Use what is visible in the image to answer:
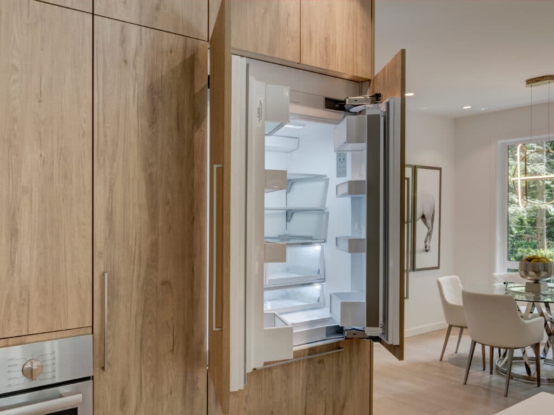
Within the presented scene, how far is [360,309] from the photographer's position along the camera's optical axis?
6.60ft

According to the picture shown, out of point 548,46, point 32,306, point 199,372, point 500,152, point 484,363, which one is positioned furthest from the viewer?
point 500,152

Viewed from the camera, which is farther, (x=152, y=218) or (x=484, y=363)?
(x=484, y=363)

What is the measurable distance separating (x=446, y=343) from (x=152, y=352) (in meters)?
3.70

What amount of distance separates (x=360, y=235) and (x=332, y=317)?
0.44 meters

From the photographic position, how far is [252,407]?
1.90m

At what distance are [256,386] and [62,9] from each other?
1705 millimetres

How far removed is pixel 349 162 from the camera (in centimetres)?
216

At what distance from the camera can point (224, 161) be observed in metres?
1.38

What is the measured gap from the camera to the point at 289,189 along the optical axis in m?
2.10

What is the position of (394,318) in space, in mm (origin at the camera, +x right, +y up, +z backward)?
(524, -497, -1866)

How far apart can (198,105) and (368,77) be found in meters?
0.95

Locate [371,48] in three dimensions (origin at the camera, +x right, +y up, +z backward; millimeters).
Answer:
(500, 839, -2197)

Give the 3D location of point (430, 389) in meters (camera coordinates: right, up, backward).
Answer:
(1.35, -1.60, -3.67)

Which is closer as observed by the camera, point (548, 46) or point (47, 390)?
point (47, 390)

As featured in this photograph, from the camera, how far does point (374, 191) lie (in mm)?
1914

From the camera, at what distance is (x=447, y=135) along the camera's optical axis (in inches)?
233

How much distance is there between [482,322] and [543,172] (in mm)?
2596

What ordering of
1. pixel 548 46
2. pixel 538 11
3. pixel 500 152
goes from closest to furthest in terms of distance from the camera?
pixel 538 11
pixel 548 46
pixel 500 152

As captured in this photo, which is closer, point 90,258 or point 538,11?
point 90,258

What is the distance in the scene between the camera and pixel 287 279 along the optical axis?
2.03m

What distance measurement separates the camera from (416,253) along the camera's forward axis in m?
5.45

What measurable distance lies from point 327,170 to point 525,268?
278cm
